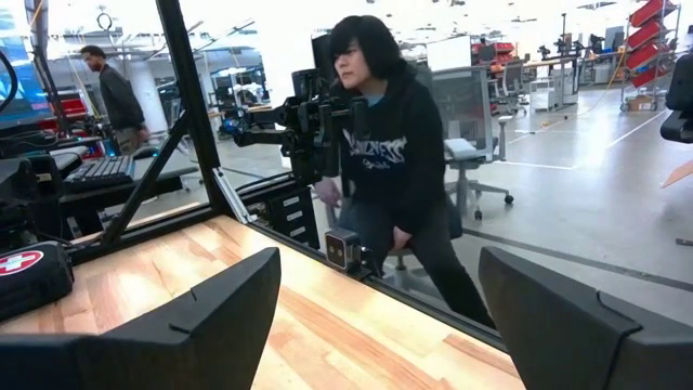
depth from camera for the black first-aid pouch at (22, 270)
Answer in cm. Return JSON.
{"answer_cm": 49.1}
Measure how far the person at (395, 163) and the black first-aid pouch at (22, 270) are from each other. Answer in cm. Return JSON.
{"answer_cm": 80.1}
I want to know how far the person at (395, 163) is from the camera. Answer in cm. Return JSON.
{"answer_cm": 99.0}
